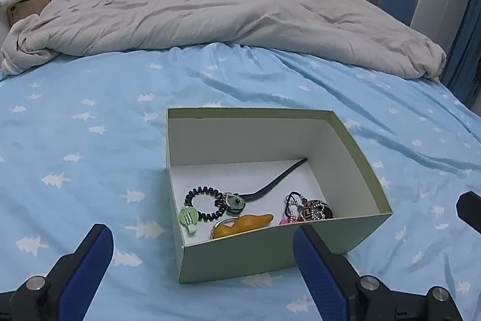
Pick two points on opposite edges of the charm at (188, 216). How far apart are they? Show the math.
Actual size ≈ 3.5 cm
Edge pixels: (188, 205), (188, 233)
Size in pixels = 233 − 205 = 28 px
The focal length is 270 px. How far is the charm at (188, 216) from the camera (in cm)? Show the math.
Depth = focal length × actual size / size in pixels = 270 × 3.5 / 28 = 33.8 cm
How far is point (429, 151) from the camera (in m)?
0.500
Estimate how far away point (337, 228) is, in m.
0.248
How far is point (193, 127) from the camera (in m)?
0.350
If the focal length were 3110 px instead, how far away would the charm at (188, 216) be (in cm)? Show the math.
Depth = focal length × actual size / size in pixels = 3110 × 3.5 / 28 = 388.8 cm
